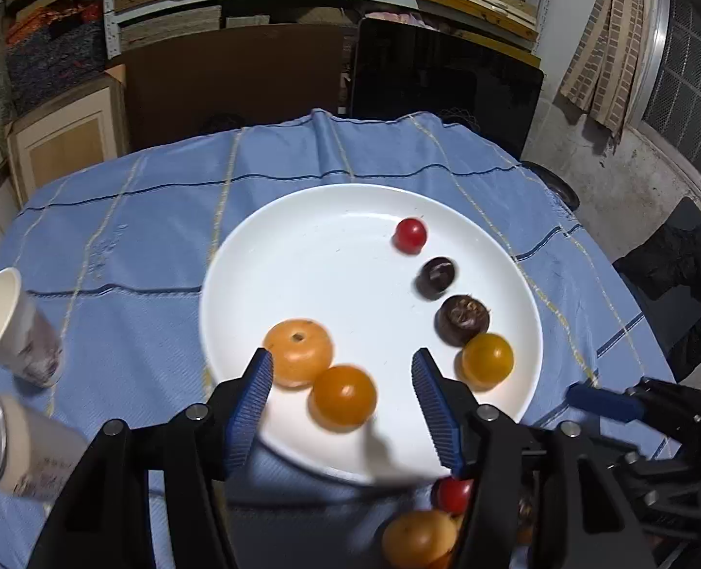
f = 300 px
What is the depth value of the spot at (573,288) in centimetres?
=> roughly 25.2 centimetres
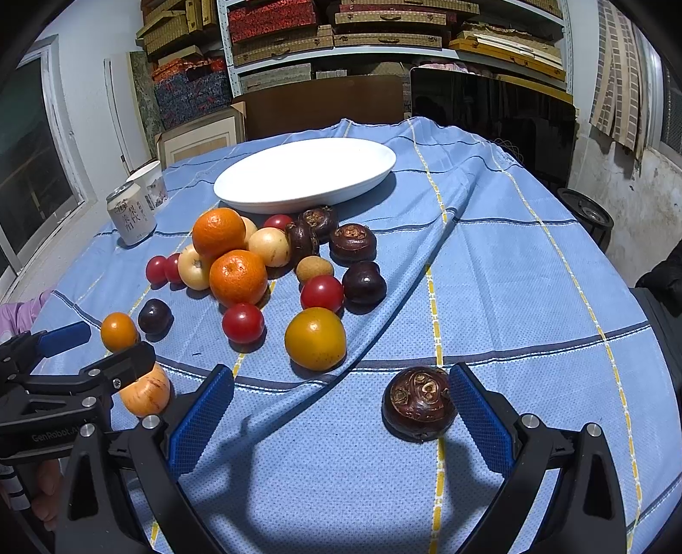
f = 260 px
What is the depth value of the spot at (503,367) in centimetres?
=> roughly 14.3 centimetres
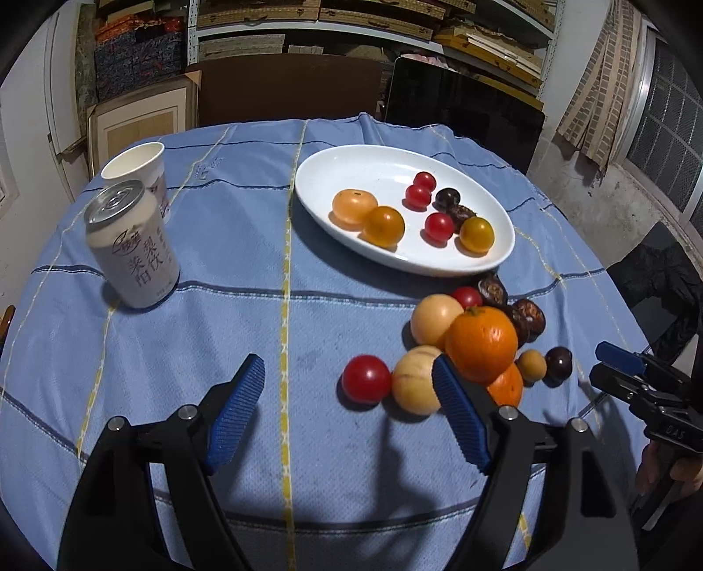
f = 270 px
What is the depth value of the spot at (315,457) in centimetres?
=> roughly 13.8 centimetres
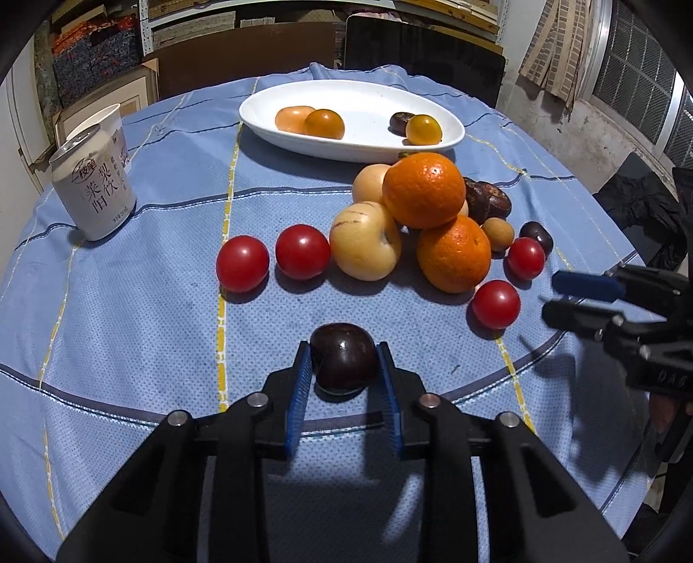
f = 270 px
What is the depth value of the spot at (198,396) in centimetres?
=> roughly 11.0 centimetres
